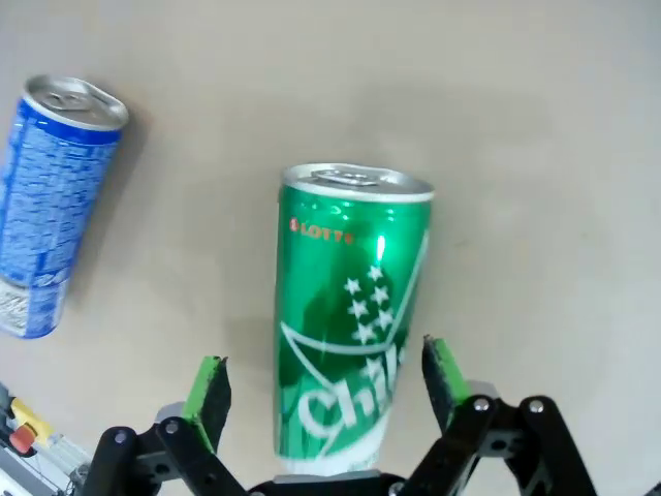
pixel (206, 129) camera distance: 15 centimeters.
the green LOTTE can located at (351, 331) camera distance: 11 centimeters.
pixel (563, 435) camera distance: 8 centimeters.
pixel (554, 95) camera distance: 12 centimeters.
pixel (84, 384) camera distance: 22 centimeters.
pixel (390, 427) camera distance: 19 centimeters.
